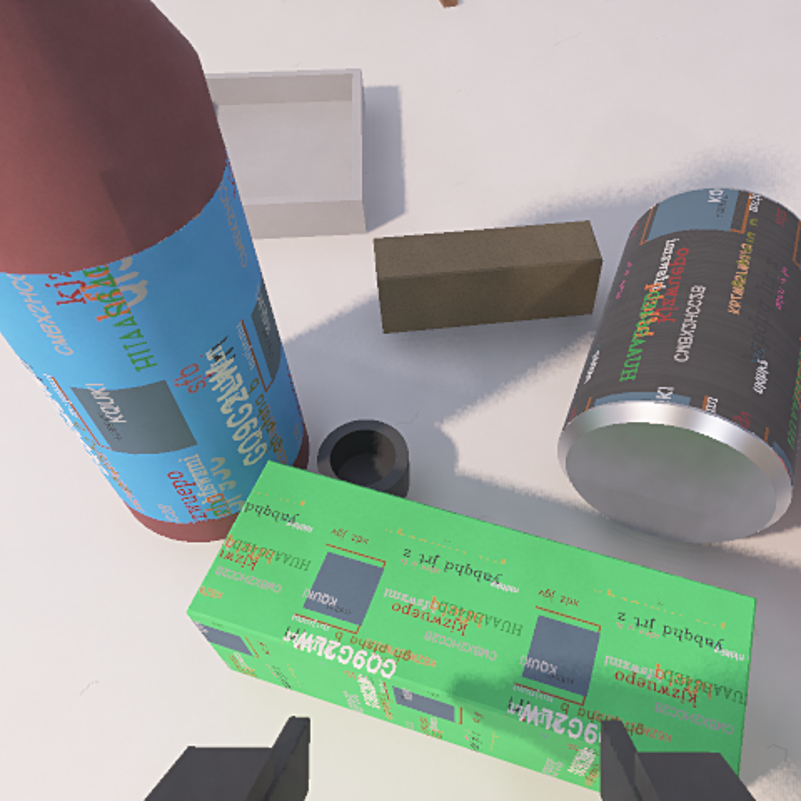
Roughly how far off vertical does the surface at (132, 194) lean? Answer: 0 degrees
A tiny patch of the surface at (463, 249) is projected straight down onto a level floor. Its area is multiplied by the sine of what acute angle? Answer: 90 degrees
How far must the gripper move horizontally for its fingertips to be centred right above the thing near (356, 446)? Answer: 11.5 cm
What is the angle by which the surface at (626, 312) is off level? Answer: 49 degrees
